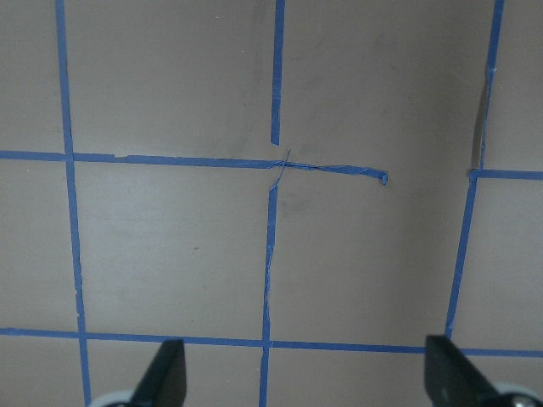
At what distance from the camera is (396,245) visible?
0.489 m

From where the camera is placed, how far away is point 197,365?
534 mm

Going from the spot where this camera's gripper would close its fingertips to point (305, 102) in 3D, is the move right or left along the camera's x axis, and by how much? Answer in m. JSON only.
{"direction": "right", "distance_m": 0.025}

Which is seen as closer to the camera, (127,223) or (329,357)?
(127,223)

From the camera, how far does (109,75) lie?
0.448m

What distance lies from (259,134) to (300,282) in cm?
19.4

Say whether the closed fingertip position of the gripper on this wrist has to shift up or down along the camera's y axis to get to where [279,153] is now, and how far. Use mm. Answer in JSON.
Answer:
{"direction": "up", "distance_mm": 118}

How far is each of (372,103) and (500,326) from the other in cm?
33.6

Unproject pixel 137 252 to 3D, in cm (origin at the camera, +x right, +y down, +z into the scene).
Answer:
(-17.1, 6.0, 49.7)

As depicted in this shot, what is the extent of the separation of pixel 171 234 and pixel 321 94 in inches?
9.72

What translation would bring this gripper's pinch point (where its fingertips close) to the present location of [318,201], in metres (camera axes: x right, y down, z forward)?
(0.043, -0.062, 0.317)

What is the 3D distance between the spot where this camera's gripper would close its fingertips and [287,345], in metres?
0.386

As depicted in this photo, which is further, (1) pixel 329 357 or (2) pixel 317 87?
(1) pixel 329 357

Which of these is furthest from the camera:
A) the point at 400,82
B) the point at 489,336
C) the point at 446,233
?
the point at 489,336

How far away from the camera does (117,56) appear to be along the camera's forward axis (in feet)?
1.452

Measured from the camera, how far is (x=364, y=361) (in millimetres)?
527

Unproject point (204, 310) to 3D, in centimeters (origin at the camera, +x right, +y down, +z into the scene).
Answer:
(-9.0, 13.8, 51.4)

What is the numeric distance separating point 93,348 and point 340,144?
0.421 m

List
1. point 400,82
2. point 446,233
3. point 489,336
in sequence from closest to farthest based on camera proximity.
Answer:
1. point 400,82
2. point 446,233
3. point 489,336

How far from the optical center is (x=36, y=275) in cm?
50.7

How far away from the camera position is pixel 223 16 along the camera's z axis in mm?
431

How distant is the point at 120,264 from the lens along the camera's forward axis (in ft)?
1.644

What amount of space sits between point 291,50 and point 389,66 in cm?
11.1

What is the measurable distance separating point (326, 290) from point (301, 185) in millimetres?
141

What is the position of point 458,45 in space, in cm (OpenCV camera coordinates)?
(20.5, -17.6, 43.3)

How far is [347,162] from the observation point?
0.466 meters

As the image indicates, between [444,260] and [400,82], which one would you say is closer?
[400,82]
